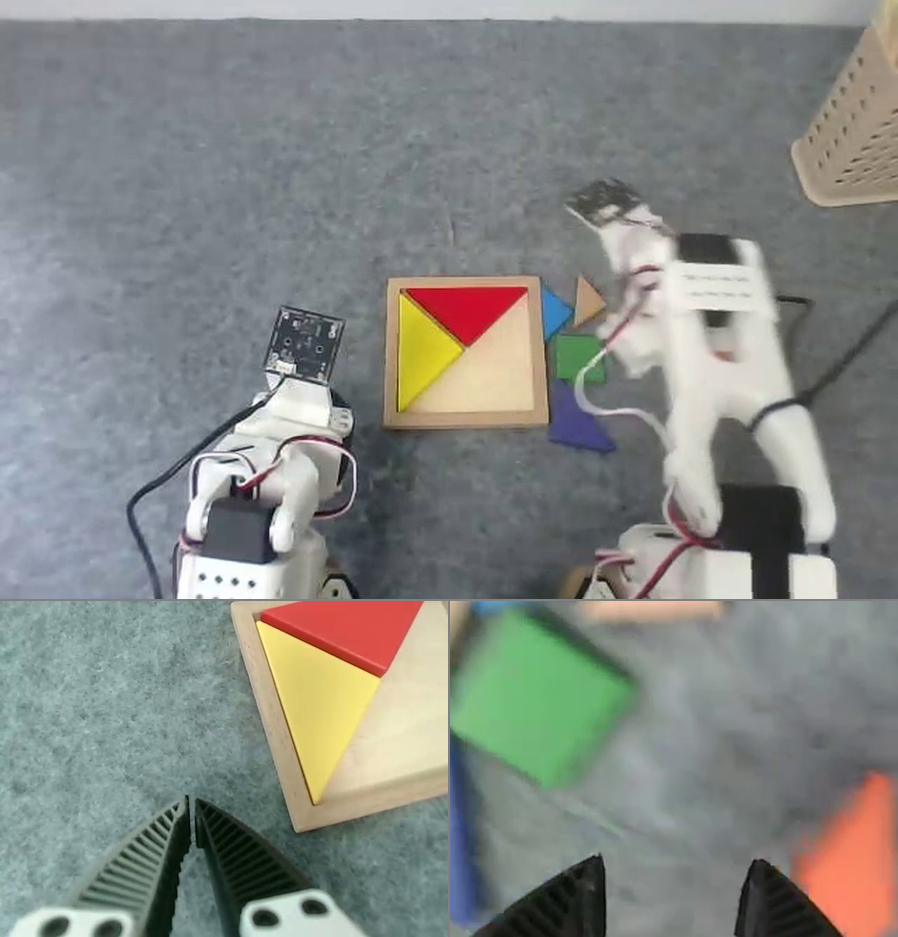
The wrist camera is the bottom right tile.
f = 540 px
(1) Range to the green square @ (x=536, y=692)?
Solution: 13.3 centimetres
(2) Compute the norm of the vector from the green square @ (x=536, y=692) to the orange triangle @ (x=858, y=862).
Solution: 9.8 centimetres
(3) Estimate the true distance between pixel (x=509, y=845) and pixel (x=743, y=755).
Solution: 7.3 centimetres
